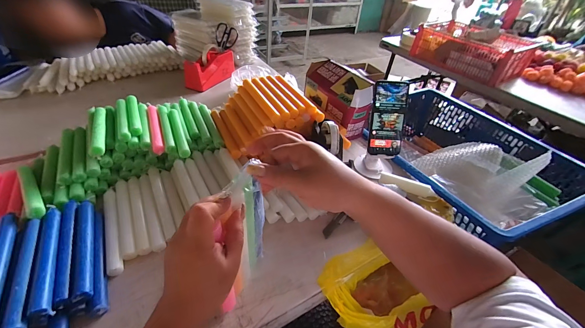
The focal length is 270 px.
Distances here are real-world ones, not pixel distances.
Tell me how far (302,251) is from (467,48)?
1.279 metres

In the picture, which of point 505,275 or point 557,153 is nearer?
point 505,275

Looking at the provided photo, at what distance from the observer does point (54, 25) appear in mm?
1001

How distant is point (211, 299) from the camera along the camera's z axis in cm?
23.8

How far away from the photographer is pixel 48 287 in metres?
0.361

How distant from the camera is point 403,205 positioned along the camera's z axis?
277 millimetres

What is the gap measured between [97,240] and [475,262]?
1.799ft

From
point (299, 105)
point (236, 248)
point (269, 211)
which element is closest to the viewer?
point (236, 248)

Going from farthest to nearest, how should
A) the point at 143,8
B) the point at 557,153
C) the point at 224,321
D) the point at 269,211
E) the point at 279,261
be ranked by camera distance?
the point at 143,8
the point at 557,153
the point at 269,211
the point at 279,261
the point at 224,321

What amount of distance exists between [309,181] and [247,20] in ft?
3.384

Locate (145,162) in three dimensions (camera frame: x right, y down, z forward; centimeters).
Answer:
(-33.3, -0.4, 60.1)

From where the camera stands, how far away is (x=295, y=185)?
25.9 centimetres

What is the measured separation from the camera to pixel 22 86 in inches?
34.73

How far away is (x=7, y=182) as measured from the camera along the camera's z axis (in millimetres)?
546

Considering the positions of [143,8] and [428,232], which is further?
[143,8]

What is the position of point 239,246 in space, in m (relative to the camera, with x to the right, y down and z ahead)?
(-0.054, 0.084, 0.272)

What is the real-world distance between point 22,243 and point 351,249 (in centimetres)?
52.5

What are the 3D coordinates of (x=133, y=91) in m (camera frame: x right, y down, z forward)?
(-0.543, -0.248, 0.911)

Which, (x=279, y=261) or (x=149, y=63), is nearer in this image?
(x=279, y=261)

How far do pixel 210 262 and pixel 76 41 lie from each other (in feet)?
4.143

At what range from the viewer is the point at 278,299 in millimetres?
417

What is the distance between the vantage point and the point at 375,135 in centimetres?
60.7

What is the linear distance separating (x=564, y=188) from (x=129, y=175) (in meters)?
1.083
